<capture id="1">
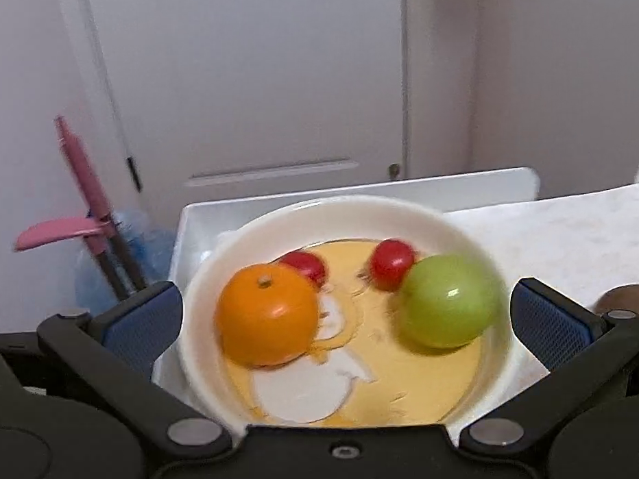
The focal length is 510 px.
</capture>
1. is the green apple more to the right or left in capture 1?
right
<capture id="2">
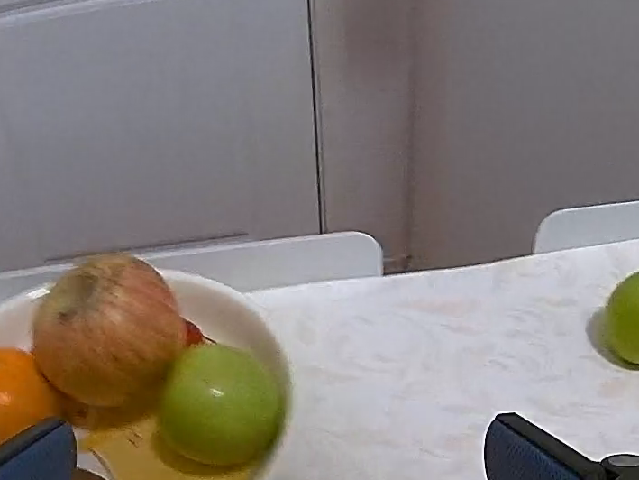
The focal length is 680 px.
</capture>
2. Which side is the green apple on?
left
